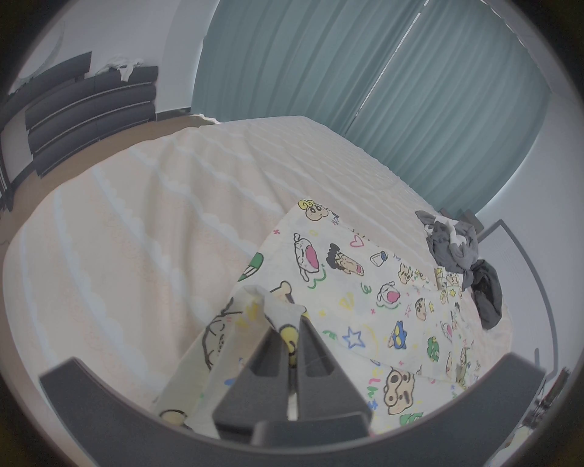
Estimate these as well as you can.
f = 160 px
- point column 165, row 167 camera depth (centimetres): 18.3
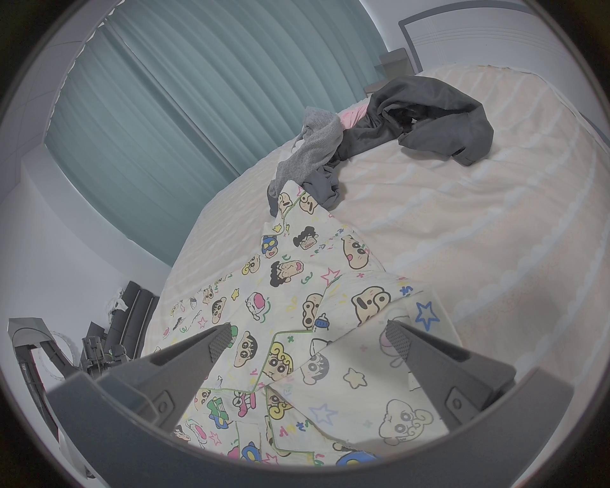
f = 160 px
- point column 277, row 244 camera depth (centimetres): 30.2
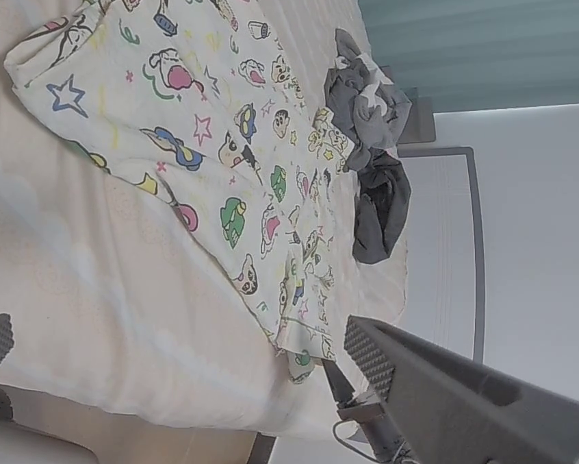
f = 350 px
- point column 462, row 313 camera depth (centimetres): 156.4
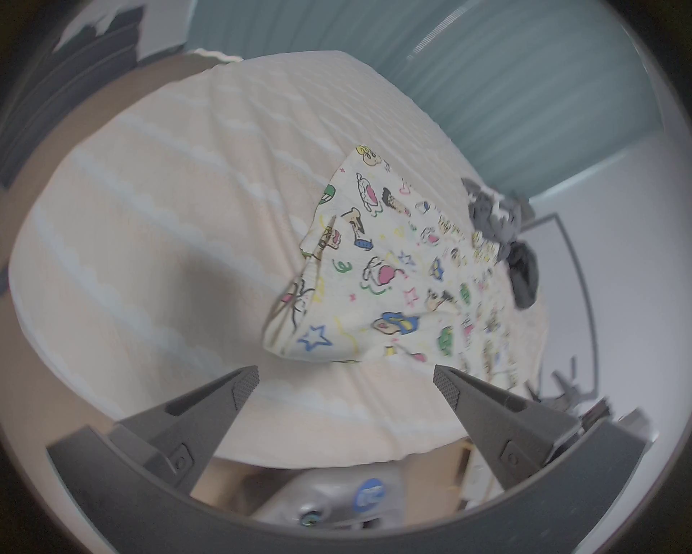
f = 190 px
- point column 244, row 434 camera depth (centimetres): 10.2
